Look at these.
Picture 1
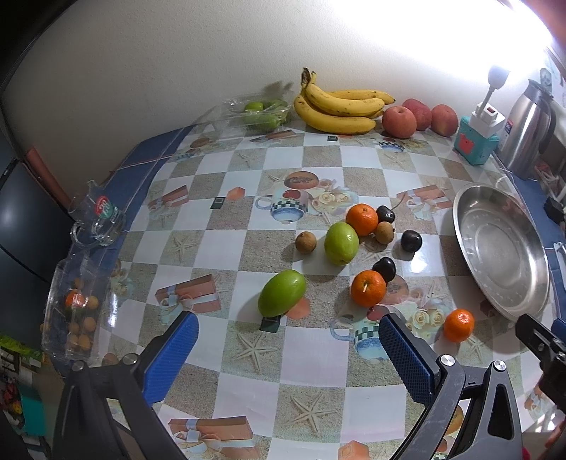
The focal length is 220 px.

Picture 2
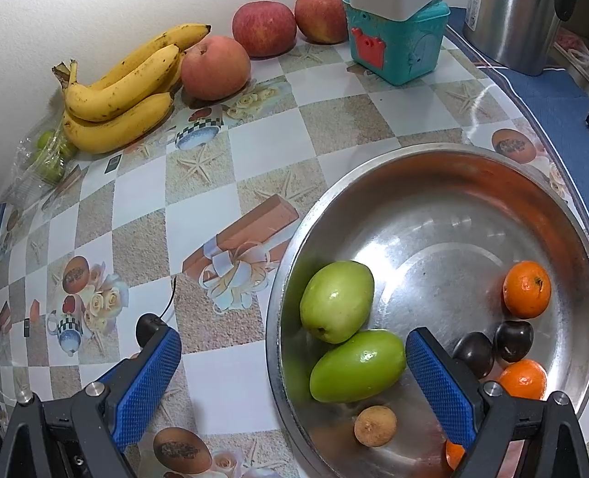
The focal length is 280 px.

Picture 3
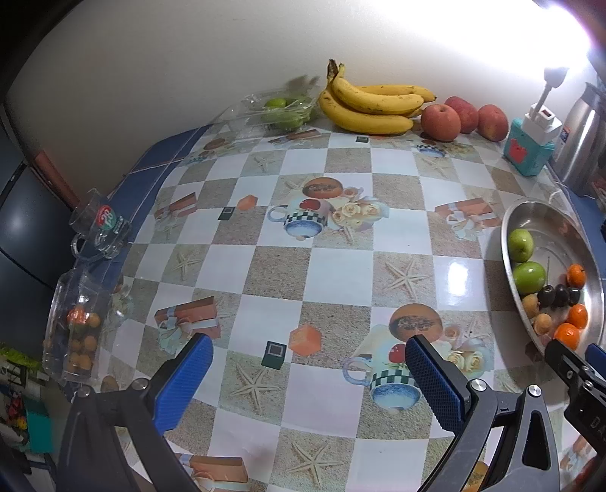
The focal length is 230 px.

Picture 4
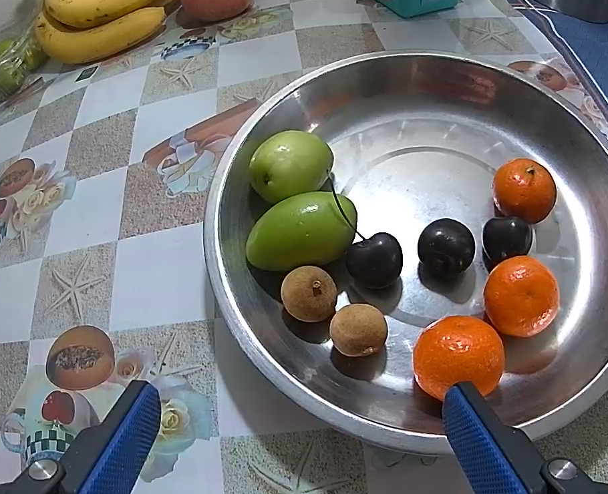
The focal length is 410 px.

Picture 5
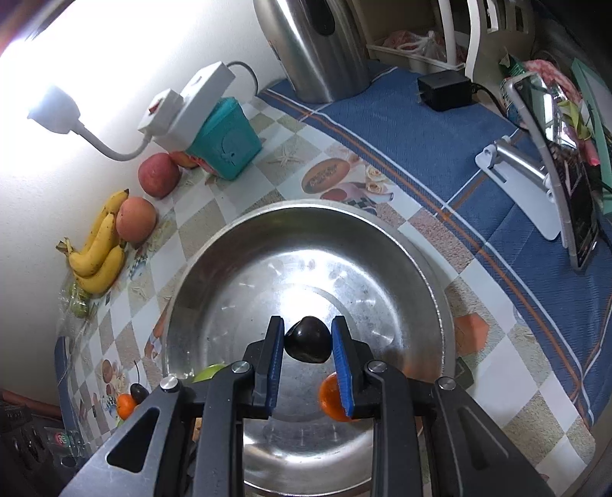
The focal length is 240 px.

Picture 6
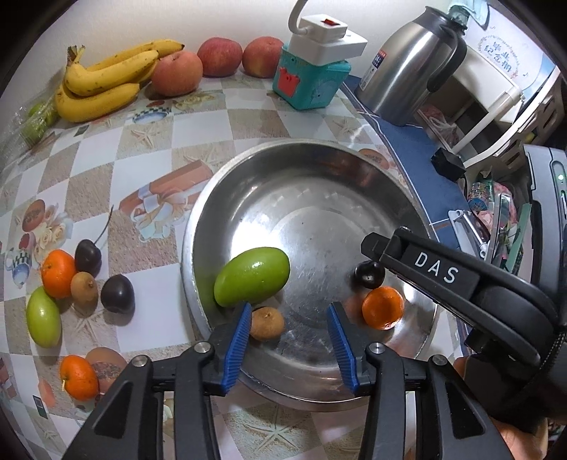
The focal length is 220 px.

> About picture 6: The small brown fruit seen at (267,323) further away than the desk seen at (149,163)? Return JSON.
{"result": false}
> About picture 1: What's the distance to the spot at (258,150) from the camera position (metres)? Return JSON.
{"result_m": 0.38}
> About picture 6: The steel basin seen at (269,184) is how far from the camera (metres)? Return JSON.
{"result_m": 0.19}
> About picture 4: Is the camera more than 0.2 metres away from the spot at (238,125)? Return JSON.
{"result": true}
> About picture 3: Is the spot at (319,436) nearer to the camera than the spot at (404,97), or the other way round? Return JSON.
{"result": "spot at (319,436)"}
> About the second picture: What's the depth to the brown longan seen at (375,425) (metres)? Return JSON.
{"result_m": 0.13}
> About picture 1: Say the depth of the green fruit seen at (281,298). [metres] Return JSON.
{"result_m": 0.21}
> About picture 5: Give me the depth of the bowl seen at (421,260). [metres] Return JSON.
{"result_m": 0.13}
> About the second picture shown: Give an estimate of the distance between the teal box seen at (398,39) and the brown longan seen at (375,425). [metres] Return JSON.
{"result_m": 0.28}
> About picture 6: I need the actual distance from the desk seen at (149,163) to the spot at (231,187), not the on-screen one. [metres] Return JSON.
{"result_m": 0.10}
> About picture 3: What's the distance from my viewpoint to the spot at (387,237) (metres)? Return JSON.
{"result_m": 0.25}
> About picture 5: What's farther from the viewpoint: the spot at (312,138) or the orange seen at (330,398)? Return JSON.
{"result": "spot at (312,138)"}
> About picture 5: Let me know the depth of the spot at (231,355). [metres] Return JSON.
{"result_m": 0.19}
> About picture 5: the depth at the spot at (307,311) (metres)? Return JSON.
{"result_m": 0.18}
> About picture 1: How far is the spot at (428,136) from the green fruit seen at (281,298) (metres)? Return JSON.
{"result_m": 0.47}
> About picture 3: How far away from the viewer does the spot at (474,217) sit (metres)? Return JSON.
{"result_m": 0.24}
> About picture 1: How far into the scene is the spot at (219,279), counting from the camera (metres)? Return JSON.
{"result_m": 0.26}
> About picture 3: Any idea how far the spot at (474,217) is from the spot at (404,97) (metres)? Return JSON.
{"result_m": 0.23}
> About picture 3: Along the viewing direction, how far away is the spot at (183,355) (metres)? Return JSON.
{"result_m": 0.08}
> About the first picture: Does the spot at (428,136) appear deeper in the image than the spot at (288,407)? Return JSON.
{"result": true}
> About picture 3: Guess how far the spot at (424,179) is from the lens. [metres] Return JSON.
{"result_m": 0.28}
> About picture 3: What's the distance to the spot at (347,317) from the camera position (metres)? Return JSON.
{"result_m": 0.21}
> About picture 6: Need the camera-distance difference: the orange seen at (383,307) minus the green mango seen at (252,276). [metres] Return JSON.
{"result_m": 0.02}
